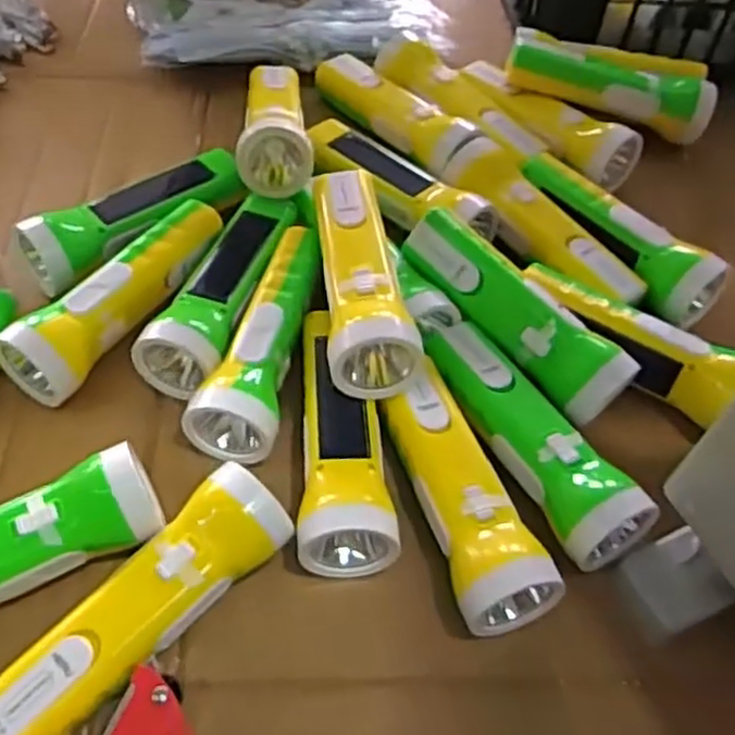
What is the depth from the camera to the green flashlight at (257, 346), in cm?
48.7
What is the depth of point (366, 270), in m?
0.459
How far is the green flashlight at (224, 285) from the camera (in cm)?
50.9
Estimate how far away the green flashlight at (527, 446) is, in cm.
45.0
